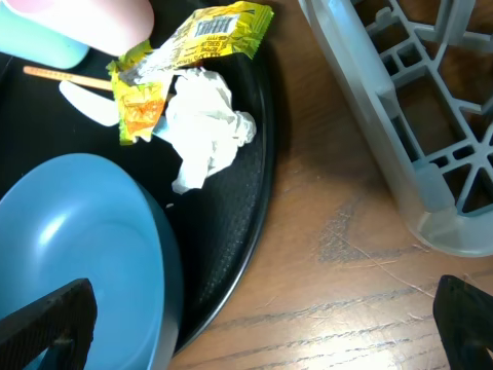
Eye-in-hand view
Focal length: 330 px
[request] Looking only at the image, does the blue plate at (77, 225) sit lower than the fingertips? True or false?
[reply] False
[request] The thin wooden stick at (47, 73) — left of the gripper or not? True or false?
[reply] True
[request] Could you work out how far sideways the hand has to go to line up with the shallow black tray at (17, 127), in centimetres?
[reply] Left: 24.8 cm
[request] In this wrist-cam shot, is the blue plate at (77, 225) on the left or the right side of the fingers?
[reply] Left
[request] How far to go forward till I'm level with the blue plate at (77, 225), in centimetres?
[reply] 16.5 cm
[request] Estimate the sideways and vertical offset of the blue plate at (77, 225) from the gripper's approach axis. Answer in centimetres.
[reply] Left: 15.8 cm, down: 7.6 cm
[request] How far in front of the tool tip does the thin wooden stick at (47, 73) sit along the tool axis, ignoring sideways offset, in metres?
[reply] 0.256 m
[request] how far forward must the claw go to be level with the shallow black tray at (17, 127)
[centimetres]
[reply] 24.9 cm
